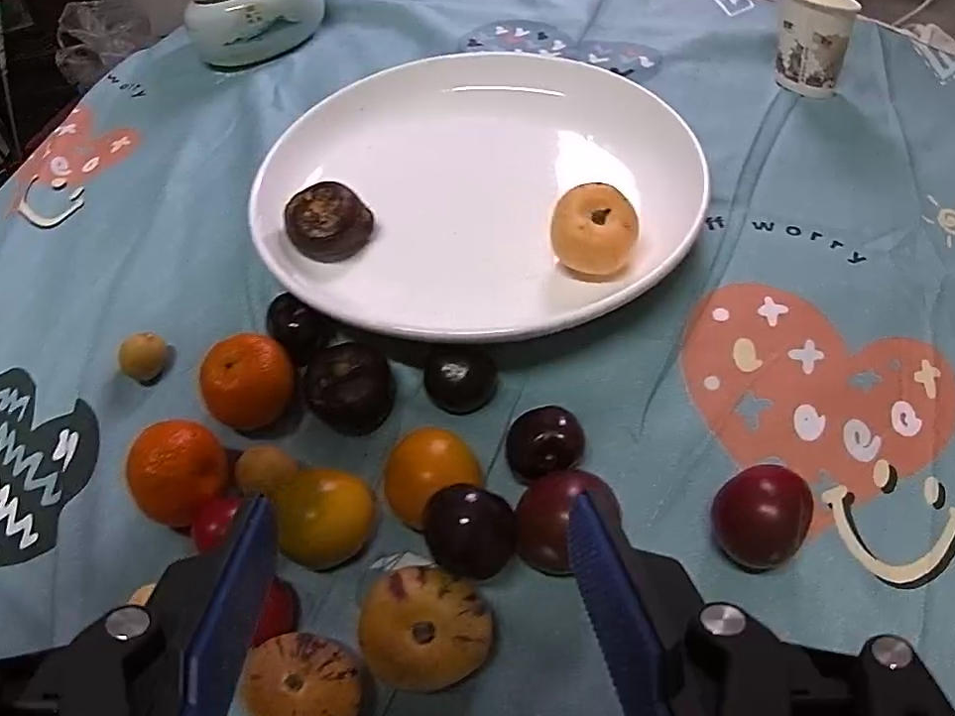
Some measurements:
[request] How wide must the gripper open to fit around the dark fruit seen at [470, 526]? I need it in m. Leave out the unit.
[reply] 0.033
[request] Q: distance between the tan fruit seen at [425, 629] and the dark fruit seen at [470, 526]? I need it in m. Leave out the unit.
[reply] 0.038
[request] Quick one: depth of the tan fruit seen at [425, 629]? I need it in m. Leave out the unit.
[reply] 0.187
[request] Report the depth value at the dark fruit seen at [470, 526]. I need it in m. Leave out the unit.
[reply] 0.195
